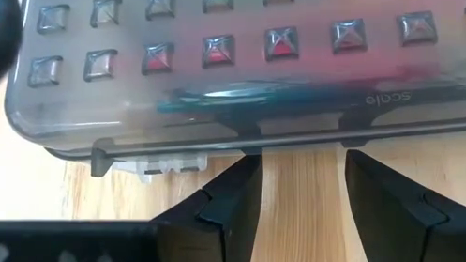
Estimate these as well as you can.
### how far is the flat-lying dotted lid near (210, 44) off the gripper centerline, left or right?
Roughly 28 millimetres left.

